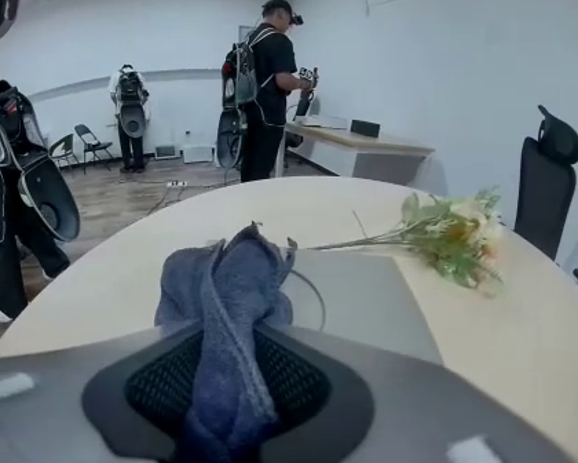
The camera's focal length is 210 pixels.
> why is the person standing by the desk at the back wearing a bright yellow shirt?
the shirt on the person by the desk is actually black, not yellow.
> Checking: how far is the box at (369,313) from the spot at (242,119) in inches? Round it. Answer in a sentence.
The segment joining the box at (369,313) and the spot at (242,119) has a length of 55 inches.
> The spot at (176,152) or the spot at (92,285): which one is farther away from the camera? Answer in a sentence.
Between the spot at (92,285) and the spot at (176,152), the one that lies farther from the camera is the spot at (176,152).
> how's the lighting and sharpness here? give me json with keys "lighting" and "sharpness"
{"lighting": "bright, even indoor light", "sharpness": "somewhat soft"}
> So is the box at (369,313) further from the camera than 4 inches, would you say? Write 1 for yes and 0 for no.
1
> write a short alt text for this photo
a gripper's view of a cloth and some flowers on a round table, with people wearing backpacks in the room behind.
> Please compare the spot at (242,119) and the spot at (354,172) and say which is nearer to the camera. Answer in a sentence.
When the spot at (242,119) and the spot at (354,172) are compared by distance to the camera, the closer is the spot at (242,119).
